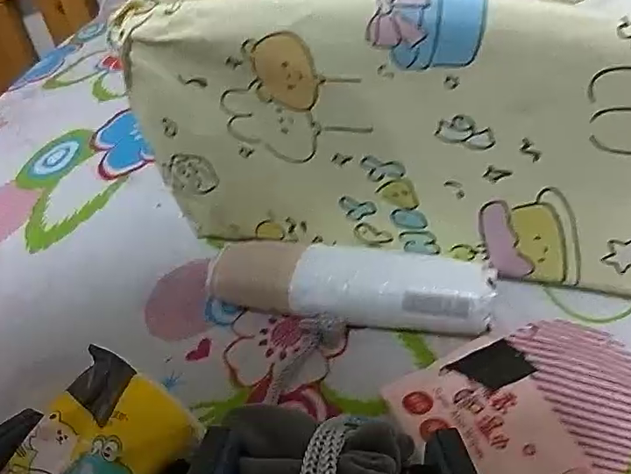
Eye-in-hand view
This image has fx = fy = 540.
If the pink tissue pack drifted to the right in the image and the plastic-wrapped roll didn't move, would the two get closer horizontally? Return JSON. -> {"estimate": "no"}
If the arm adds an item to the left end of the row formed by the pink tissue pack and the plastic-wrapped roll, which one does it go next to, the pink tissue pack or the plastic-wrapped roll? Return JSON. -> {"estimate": "the plastic-wrapped roll"}
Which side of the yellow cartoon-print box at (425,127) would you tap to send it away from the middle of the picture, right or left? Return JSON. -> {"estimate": "left"}
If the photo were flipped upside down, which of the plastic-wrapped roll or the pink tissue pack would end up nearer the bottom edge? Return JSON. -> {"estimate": "the plastic-wrapped roll"}
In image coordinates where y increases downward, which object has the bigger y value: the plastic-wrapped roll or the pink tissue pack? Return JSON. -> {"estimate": "the pink tissue pack"}
